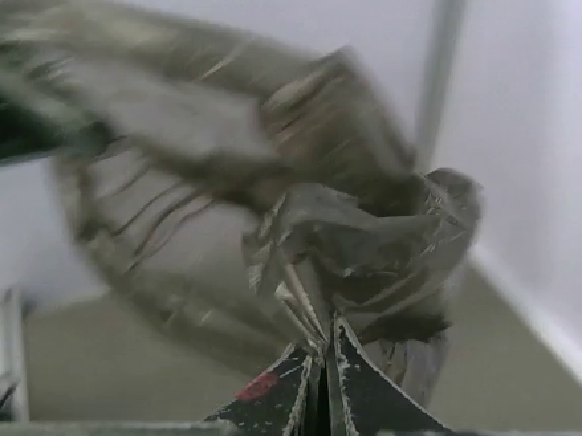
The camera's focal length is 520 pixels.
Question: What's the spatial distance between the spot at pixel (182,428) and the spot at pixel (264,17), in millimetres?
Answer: Approximately 751 millimetres.

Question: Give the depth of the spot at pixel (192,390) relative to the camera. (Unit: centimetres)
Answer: Approximately 69.5 centimetres.

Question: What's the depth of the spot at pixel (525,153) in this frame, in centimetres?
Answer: Approximately 73.8 centimetres.

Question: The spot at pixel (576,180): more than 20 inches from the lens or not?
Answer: Yes.

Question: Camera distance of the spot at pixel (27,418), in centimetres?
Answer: Approximately 67.3 centimetres.

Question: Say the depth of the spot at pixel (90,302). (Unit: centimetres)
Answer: Approximately 82.0 centimetres.

